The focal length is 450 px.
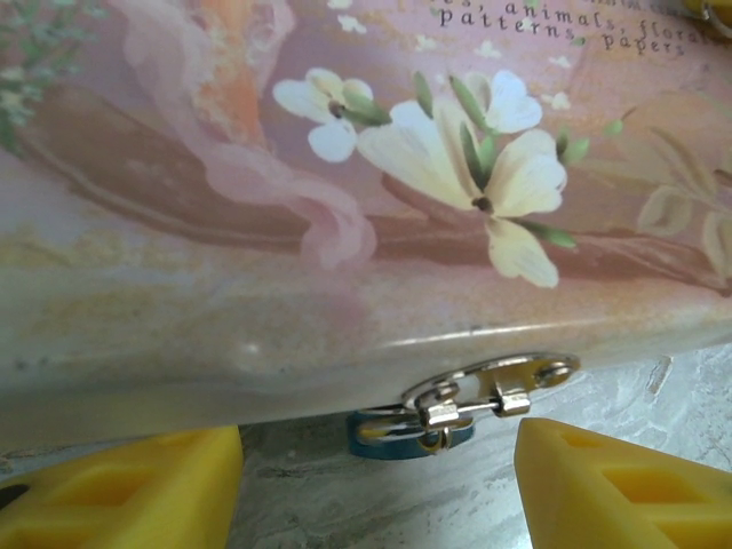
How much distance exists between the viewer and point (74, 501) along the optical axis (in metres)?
0.064

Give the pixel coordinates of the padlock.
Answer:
(402,435)

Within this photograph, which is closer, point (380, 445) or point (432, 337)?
point (432, 337)

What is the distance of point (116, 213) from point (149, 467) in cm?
4.0

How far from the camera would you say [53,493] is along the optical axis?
62 millimetres

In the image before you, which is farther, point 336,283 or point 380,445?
point 380,445

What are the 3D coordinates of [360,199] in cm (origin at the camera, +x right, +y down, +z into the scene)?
(-0.2, -1.2, 6.9)

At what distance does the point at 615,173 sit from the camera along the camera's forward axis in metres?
0.076

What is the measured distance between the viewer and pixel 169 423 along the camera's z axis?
7.2cm

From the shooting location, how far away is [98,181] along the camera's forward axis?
0.061 metres

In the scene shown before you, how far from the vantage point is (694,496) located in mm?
63

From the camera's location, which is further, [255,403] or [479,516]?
[479,516]

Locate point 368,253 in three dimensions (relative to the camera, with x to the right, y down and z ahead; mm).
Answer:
(0, -3, 66)

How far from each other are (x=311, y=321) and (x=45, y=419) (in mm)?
39

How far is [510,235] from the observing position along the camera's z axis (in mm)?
67

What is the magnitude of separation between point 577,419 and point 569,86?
0.103 metres

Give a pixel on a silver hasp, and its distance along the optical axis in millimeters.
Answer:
(492, 388), 82 millimeters

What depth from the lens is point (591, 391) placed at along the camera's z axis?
5.75 inches

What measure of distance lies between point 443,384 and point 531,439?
2.4 cm
